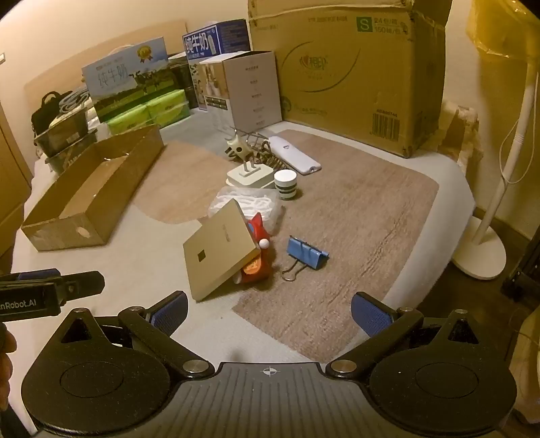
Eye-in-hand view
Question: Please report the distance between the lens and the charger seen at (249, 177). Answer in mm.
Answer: 355 mm.

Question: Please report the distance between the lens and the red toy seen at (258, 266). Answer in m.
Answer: 0.235 m.

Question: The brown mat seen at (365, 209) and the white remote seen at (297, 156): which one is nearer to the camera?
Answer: The brown mat.

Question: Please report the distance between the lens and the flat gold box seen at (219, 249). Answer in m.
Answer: 0.257 m.

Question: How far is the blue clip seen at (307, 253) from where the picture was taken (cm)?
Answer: 26.1 cm.

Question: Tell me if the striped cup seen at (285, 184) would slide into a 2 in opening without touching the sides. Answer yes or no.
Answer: Yes.

